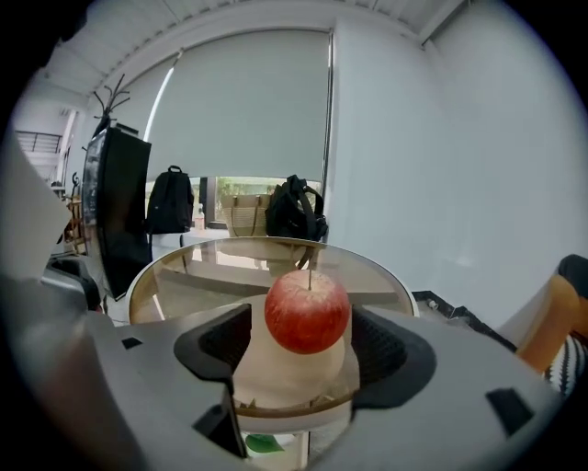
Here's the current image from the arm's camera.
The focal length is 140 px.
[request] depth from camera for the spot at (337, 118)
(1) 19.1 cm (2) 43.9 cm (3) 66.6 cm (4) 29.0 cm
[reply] (3)
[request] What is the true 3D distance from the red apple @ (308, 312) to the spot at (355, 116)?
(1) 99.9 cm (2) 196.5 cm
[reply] (1)
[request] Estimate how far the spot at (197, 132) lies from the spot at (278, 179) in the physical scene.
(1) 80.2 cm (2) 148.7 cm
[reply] (1)
